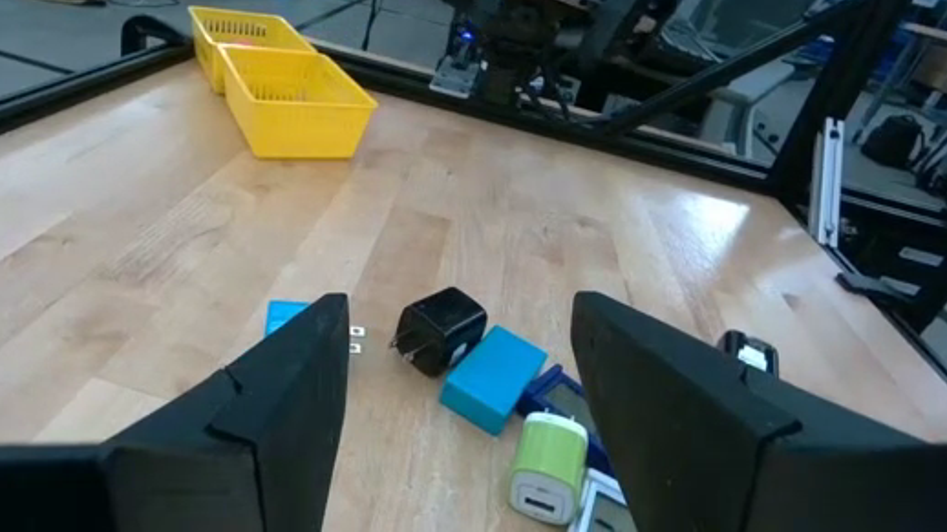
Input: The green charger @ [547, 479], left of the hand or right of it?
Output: right
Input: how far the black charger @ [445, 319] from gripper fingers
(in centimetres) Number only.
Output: 21.0
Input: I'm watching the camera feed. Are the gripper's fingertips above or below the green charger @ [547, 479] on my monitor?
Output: above
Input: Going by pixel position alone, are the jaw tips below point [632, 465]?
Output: no
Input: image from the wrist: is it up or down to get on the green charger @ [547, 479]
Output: down
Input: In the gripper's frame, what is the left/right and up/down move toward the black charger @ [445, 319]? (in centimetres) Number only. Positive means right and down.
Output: (1.1, 10.7)
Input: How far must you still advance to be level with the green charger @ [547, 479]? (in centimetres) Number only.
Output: 9.5
